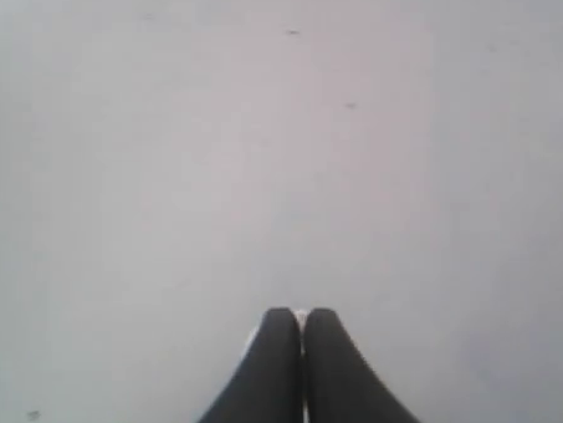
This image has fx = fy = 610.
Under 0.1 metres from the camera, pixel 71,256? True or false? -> false
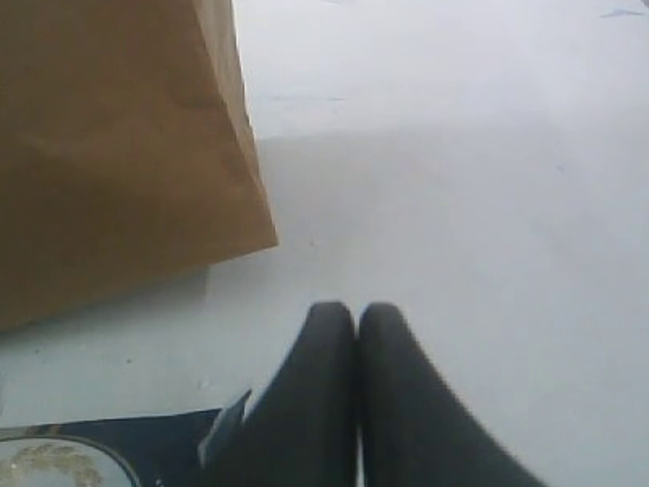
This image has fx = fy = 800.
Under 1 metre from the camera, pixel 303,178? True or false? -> true
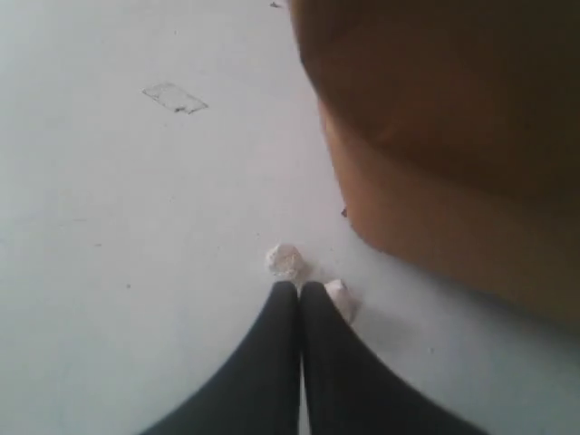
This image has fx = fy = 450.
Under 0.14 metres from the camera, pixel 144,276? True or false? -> false
